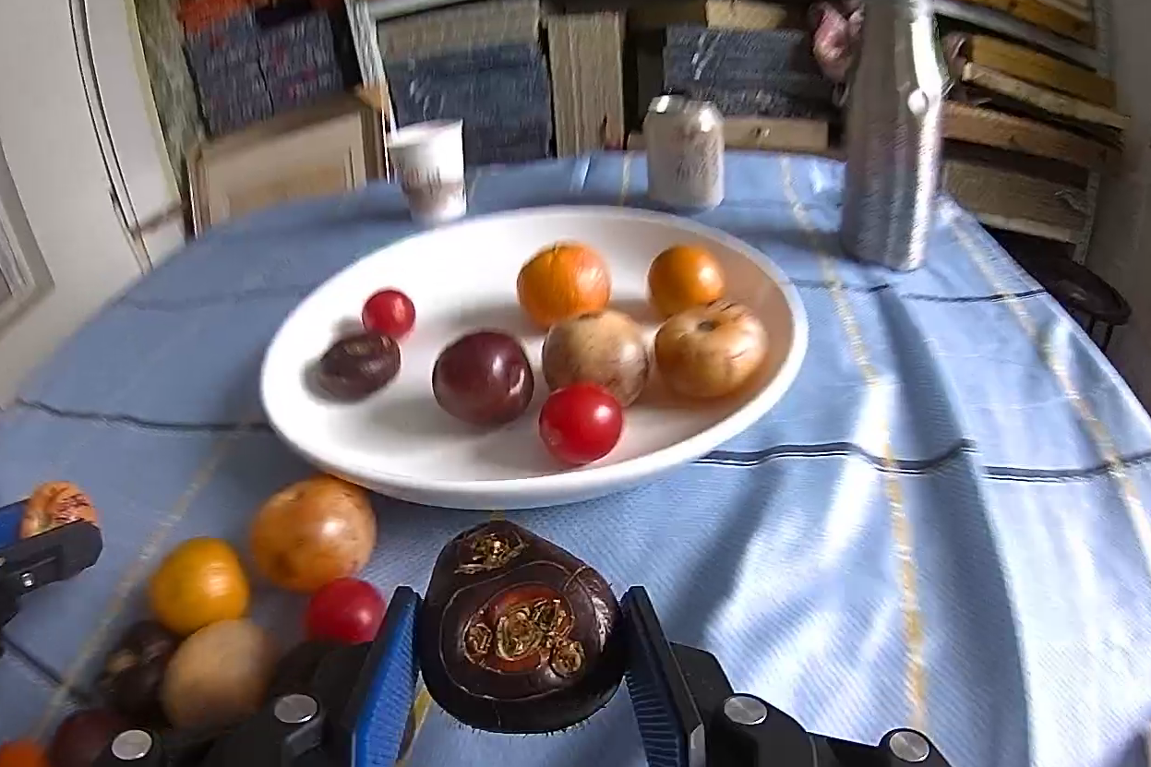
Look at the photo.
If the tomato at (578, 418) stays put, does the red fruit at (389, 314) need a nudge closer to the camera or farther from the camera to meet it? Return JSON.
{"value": "closer"}
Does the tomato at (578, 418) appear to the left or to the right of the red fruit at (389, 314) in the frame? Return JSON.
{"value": "right"}
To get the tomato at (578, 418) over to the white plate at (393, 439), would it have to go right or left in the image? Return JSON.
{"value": "left"}
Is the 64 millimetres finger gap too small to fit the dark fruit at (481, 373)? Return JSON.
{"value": false}
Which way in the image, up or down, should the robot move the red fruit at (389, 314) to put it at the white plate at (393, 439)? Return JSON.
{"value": "down"}
